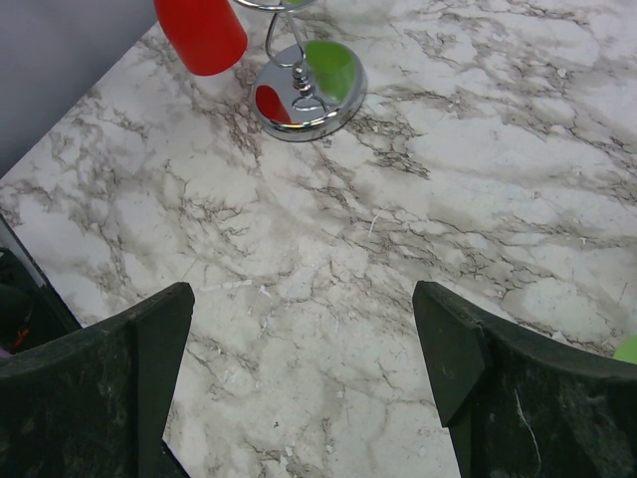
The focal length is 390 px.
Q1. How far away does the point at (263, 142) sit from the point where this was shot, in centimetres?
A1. Around 48.8 cm.

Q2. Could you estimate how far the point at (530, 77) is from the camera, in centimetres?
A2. 42.3 cm, roughly.

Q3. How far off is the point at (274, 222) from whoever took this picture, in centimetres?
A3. 44.1 cm, roughly.

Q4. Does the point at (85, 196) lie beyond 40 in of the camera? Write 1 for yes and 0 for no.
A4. 0

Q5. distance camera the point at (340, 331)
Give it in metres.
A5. Maybe 0.377 m.

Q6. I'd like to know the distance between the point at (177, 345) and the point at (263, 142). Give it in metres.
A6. Close to 0.390 m.

